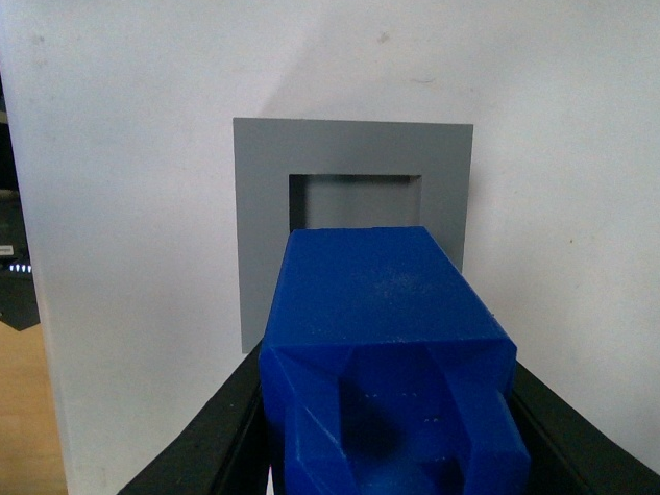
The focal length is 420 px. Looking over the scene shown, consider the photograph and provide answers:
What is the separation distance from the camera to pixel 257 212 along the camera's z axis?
153mm

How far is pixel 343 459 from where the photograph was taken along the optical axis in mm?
60

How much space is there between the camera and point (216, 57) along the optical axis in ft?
0.711

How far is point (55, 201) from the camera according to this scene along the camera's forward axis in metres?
0.217

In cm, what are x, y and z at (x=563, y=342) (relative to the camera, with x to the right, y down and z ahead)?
(16.1, 6.5, 28.3)

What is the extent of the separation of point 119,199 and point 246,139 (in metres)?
0.112

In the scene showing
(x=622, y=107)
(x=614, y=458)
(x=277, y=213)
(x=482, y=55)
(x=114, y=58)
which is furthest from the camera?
(x=622, y=107)

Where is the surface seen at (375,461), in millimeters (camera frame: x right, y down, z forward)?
(8, 37, 71)

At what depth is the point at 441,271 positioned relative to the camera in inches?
3.84

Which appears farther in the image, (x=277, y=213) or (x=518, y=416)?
(x=277, y=213)

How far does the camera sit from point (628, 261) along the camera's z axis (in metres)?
0.280

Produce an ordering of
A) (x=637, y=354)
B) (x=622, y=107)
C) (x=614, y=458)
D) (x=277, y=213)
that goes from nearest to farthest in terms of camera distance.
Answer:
(x=614, y=458) → (x=277, y=213) → (x=622, y=107) → (x=637, y=354)

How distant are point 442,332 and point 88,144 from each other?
0.702ft

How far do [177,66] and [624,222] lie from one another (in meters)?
0.292

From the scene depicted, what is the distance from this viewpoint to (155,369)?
0.790 ft

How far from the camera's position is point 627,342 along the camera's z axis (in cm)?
29.2

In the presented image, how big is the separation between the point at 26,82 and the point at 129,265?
0.337ft

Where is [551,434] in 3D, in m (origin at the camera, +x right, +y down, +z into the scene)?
(0.036, 0.030, 0.066)

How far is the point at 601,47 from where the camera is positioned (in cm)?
24.9

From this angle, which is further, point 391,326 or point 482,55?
point 482,55
